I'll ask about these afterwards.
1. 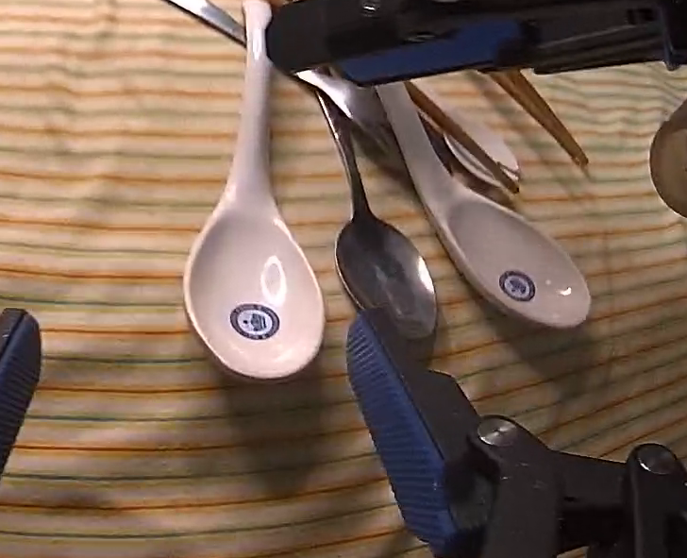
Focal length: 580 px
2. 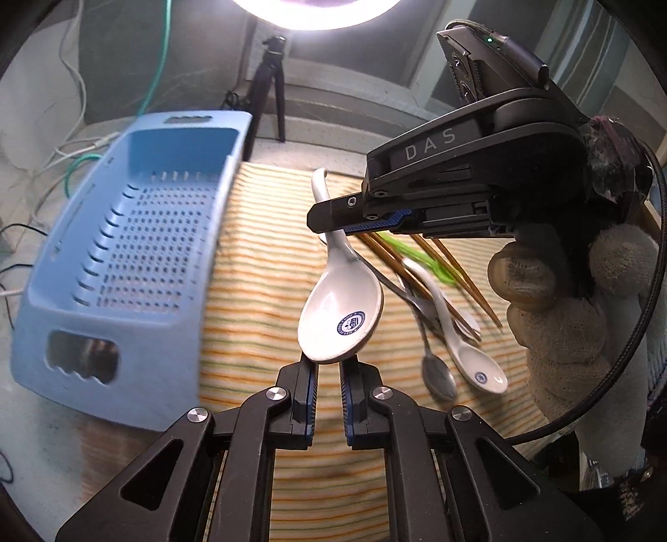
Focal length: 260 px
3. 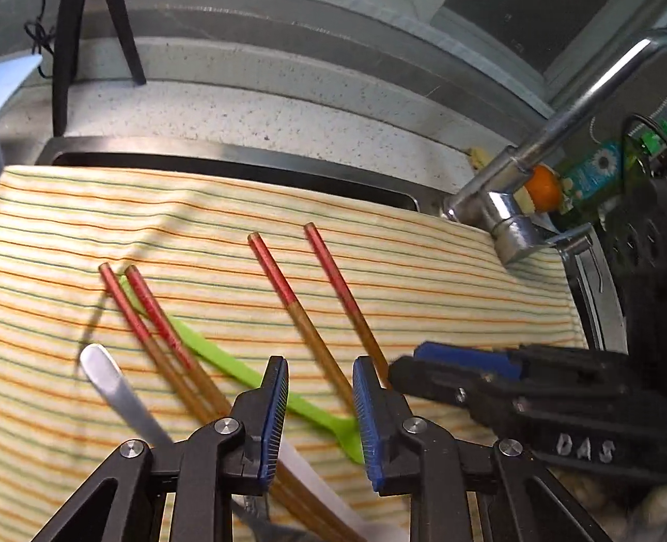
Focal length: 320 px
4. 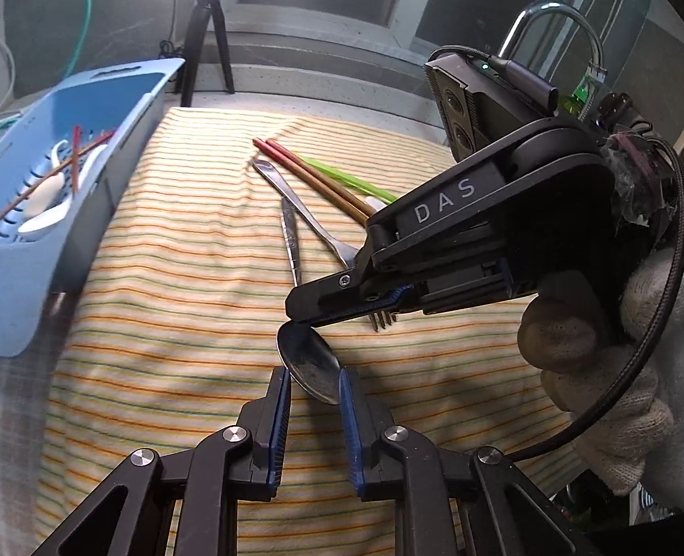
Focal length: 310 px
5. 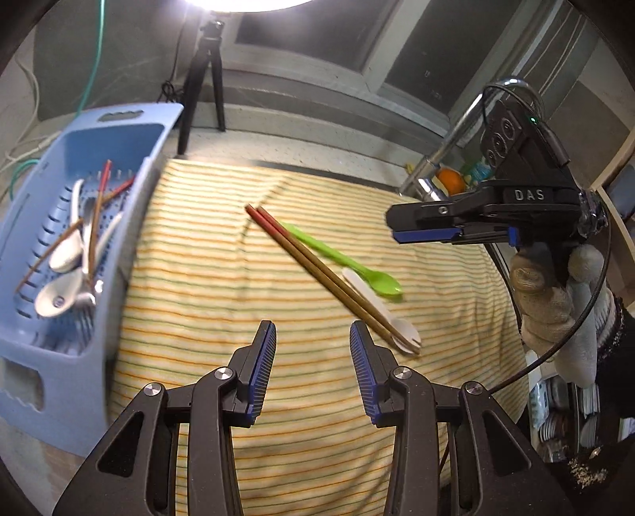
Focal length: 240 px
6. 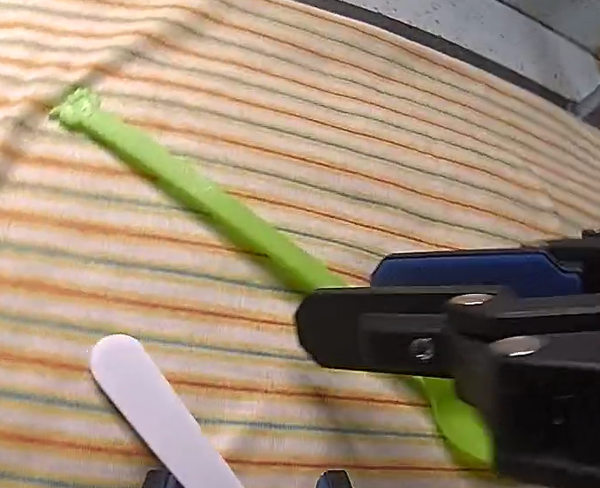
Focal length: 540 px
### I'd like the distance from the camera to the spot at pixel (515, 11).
around 38.3 centimeters

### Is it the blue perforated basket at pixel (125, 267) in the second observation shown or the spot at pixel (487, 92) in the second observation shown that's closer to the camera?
the spot at pixel (487, 92) in the second observation shown

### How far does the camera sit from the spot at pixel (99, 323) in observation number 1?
around 16.4 centimeters

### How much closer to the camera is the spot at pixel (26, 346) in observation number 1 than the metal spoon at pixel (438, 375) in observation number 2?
11.0 centimeters

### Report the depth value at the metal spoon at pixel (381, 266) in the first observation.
around 20.7 centimeters

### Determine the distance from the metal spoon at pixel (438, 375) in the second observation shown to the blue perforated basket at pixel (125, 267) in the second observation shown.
around 33.5 centimeters

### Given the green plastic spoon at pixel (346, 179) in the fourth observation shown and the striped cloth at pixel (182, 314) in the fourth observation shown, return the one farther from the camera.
the green plastic spoon

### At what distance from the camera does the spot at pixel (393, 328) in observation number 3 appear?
around 18.6 centimeters

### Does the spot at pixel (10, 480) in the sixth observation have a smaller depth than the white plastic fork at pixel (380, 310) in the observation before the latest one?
yes

